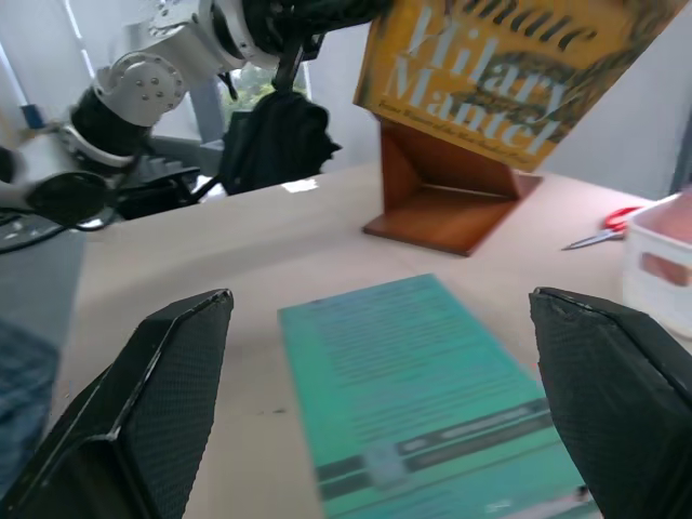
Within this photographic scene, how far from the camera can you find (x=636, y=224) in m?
0.354

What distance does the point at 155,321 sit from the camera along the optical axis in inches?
3.02

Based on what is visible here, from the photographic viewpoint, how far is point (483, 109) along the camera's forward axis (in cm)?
25.5

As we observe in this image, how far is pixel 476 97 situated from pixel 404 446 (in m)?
0.216

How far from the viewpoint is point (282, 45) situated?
0.306 meters

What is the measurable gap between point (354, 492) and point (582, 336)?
207 mm

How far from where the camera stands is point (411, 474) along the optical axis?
0.248 metres

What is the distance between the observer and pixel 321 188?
796mm

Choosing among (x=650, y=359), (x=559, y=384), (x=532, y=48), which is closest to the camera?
(x=650, y=359)

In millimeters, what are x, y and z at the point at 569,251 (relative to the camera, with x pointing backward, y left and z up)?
(-507, -273, 10)

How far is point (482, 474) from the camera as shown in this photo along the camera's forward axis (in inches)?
9.54

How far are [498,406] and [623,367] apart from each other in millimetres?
241

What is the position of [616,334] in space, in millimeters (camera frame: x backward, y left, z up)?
(-71, -46, -13)

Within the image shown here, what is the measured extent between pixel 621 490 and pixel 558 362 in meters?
0.025

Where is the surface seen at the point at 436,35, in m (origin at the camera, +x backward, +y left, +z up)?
(-0.240, -0.054, 0.127)

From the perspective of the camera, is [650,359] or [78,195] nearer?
[650,359]

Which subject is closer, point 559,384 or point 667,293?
point 559,384

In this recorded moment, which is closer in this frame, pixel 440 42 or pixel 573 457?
pixel 573 457

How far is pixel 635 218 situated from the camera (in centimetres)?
35.3

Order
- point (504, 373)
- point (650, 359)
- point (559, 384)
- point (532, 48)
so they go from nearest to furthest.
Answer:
point (650, 359)
point (559, 384)
point (532, 48)
point (504, 373)

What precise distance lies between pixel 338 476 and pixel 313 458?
0.067 ft

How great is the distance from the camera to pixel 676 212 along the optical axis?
0.362m
